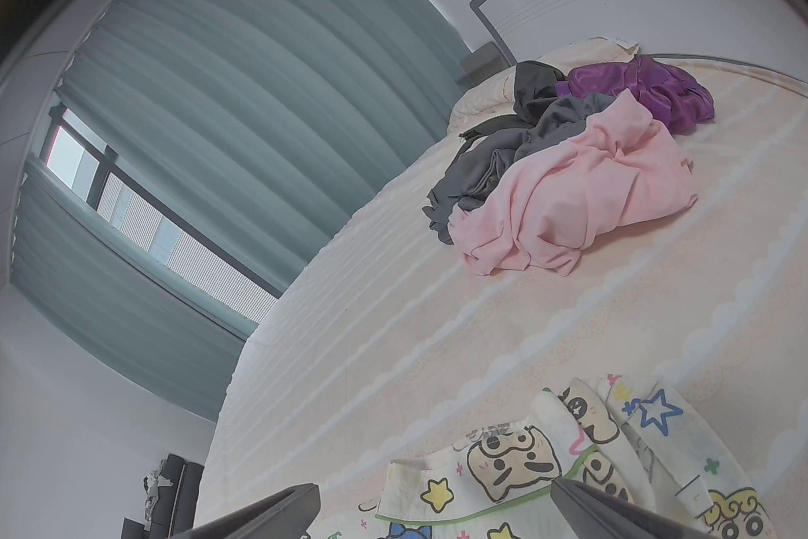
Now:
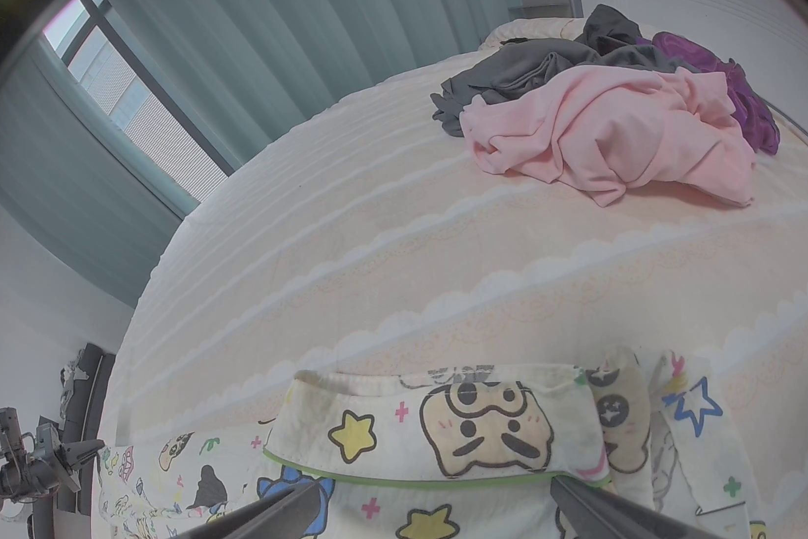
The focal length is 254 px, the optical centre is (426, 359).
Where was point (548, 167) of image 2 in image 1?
[519, 258]
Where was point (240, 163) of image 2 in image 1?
[283, 285]
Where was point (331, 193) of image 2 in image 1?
[372, 314]
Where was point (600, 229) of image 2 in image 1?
[566, 298]
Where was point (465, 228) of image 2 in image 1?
[472, 329]
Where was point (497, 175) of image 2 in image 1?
[486, 276]
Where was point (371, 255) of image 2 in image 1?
[414, 363]
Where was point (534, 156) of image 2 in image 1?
[506, 255]
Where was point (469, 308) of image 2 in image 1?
[485, 388]
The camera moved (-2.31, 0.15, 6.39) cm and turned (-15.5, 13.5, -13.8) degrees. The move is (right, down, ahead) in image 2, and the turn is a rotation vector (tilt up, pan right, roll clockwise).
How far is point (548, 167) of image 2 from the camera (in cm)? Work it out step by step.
In image 1: (519, 258)
Lens distortion: too large to triangulate
Estimated depth ≈ 14.3 cm
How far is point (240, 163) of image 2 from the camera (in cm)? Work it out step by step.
In image 1: (283, 285)
Lens distortion: too large to triangulate
Estimated depth ≈ 93.1 cm
